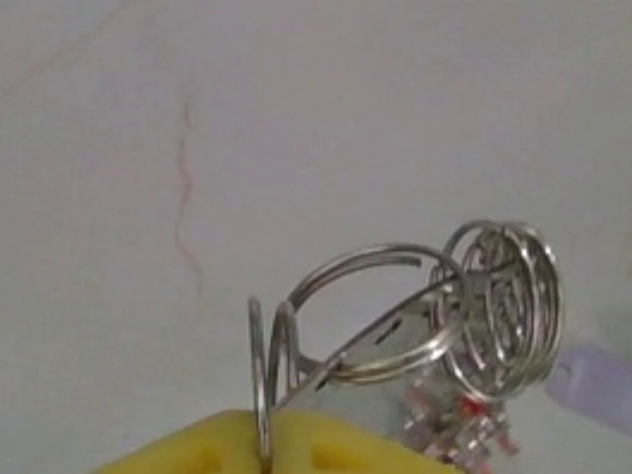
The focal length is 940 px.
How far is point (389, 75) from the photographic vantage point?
0.41 m

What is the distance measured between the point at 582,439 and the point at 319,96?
0.561ft

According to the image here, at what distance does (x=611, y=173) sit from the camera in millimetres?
378

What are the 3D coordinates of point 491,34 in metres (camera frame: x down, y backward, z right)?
(-0.087, -0.403, 0.076)

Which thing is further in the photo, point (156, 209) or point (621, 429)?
point (156, 209)

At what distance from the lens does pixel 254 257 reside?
15.55 inches

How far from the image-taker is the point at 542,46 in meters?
0.40

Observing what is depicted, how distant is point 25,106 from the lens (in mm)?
436

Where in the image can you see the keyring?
(432,314)

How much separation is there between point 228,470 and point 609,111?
336 mm

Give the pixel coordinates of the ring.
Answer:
(508, 307)

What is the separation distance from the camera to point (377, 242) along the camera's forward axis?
38.8cm

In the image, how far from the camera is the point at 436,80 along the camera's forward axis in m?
0.40

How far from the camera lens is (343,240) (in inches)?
15.36

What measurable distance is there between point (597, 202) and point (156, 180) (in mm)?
184

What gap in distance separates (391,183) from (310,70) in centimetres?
6.5

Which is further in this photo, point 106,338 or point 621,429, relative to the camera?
point 106,338

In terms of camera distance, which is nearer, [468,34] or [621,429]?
[621,429]

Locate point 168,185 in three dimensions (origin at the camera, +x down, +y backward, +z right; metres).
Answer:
(-0.023, -0.411, -0.065)
